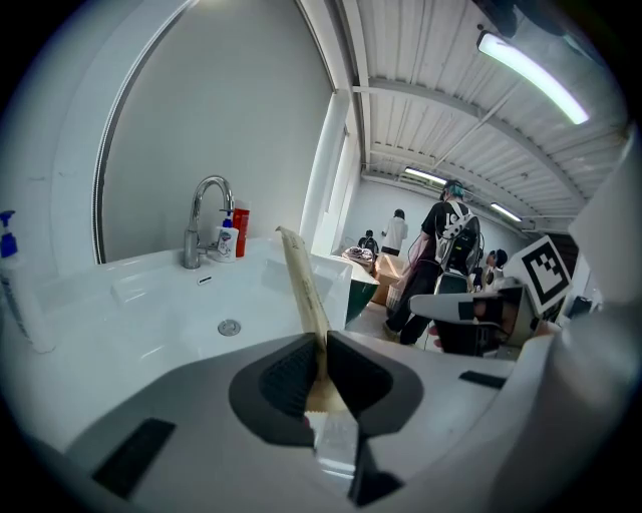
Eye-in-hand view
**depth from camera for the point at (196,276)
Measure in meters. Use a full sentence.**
Measured from the camera, the point at (196,276) is 0.345 m away.

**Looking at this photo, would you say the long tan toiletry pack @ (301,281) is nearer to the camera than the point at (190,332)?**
yes

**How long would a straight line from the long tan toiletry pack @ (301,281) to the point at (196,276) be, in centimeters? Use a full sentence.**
The estimated distance from the point at (196,276) to the long tan toiletry pack @ (301,281) is 39.8 cm.

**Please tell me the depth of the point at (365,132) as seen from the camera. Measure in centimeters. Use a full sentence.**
Looking through the camera, the point at (365,132) is about 209.5 cm away.

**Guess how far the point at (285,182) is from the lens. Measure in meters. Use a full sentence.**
The camera sees the point at (285,182) at a depth of 1.054 m.

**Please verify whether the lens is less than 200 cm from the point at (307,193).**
yes

